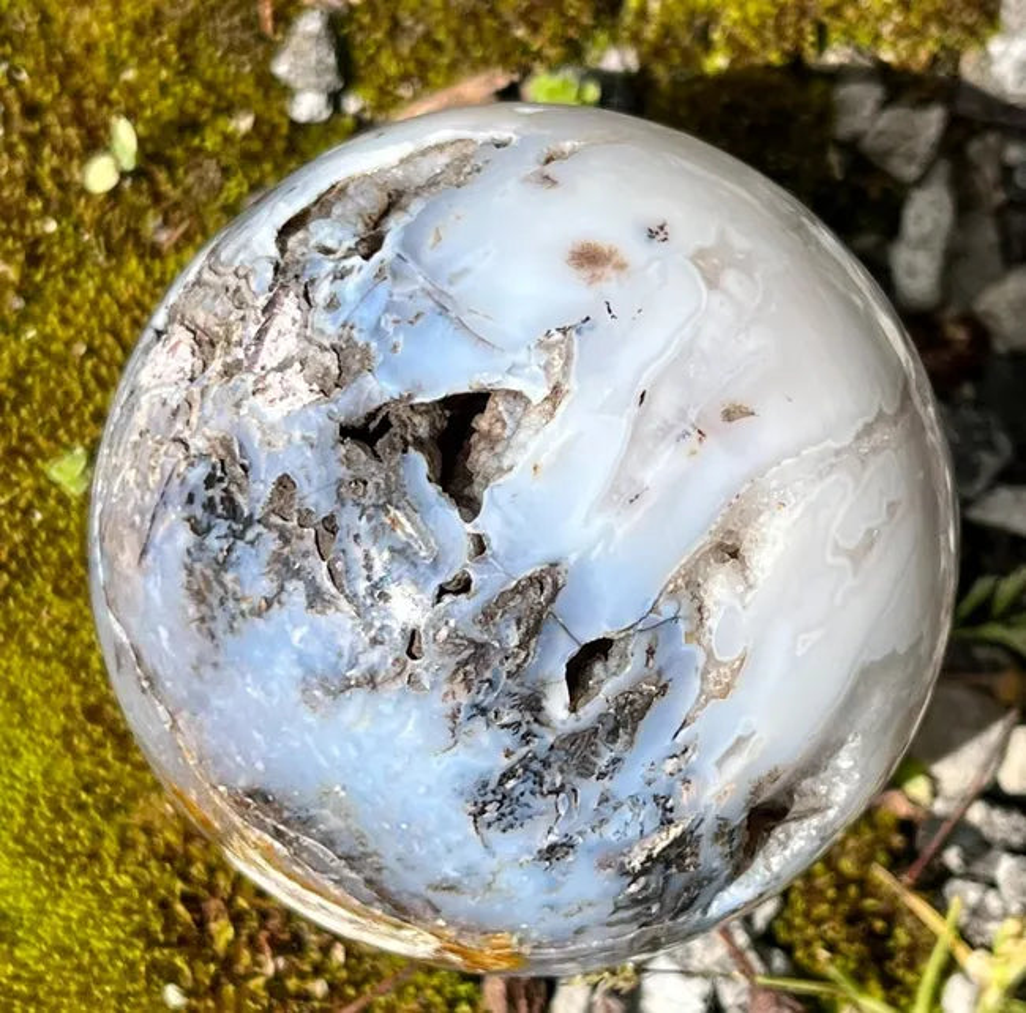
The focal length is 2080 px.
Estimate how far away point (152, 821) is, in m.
0.22
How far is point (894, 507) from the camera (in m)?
0.17
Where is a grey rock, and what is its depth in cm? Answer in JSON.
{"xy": [924, 242], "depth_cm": 22.6}
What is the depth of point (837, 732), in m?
0.17
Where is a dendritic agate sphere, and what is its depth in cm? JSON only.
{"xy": [521, 535], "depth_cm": 15.9}
